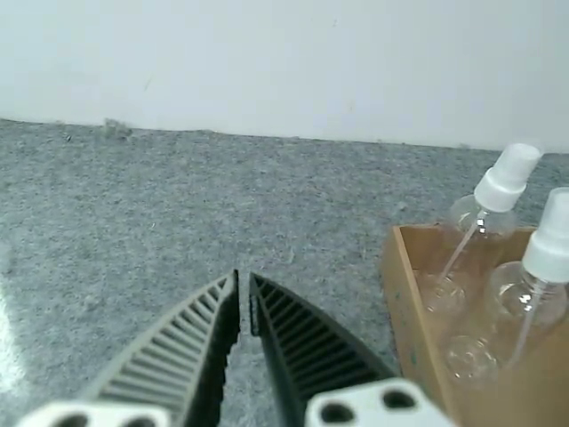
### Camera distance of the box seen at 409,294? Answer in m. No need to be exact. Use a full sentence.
The estimated depth of the box seen at 409,294 from the camera is 0.32 m.

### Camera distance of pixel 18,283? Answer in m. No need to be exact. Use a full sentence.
The estimated depth of pixel 18,283 from the camera is 0.39 m.

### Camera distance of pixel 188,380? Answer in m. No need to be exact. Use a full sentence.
The estimated depth of pixel 188,380 from the camera is 0.08 m.

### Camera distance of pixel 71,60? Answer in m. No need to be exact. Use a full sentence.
The estimated depth of pixel 71,60 from the camera is 0.52 m.

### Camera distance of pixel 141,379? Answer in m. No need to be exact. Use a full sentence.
The estimated depth of pixel 141,379 from the camera is 0.08 m.

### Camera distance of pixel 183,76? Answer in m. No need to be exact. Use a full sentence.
The estimated depth of pixel 183,76 from the camera is 0.53 m.

